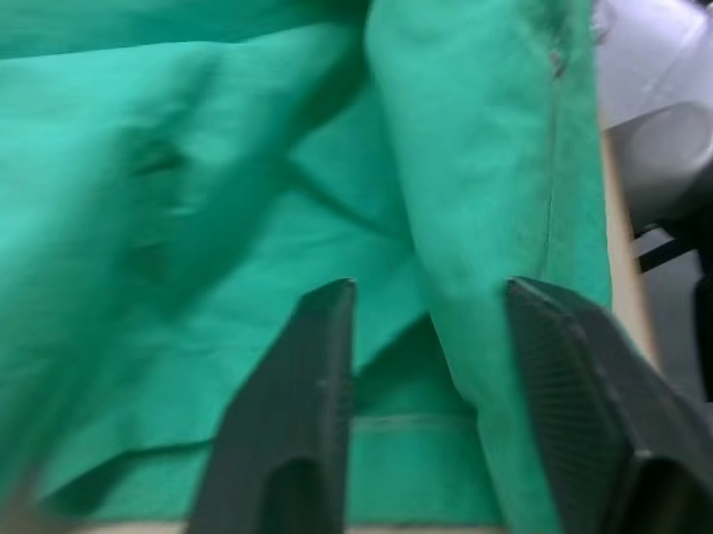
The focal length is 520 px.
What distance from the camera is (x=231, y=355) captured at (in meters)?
0.129

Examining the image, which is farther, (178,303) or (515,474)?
(178,303)

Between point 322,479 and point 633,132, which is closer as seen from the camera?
point 322,479

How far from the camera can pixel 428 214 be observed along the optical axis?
101 mm

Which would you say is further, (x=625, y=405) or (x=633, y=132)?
(x=633, y=132)

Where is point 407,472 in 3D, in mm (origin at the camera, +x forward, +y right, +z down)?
(125, 12, 49)

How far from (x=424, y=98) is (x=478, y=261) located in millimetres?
37

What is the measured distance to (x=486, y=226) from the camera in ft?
0.319

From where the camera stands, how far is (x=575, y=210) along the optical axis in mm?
130

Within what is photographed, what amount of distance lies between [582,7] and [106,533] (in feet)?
0.605

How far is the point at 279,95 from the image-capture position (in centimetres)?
13.4

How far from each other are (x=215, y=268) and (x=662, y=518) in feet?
0.357

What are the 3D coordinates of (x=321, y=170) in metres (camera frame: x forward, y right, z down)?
(0.145, -0.010, -0.027)

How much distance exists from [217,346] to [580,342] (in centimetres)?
8.9

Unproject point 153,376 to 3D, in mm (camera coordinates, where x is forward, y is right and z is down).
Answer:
(126, -48, 26)

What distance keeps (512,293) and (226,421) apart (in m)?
0.052

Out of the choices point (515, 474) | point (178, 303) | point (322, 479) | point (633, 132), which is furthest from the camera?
point (633, 132)

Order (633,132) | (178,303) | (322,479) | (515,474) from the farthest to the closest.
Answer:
(633,132) > (178,303) > (515,474) > (322,479)

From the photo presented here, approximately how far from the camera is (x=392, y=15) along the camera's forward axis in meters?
0.112

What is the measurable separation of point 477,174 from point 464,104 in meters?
0.016

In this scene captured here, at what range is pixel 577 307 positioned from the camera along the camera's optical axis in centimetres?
7.6

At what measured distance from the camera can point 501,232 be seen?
0.097 m

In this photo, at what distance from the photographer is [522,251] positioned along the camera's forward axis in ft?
0.318
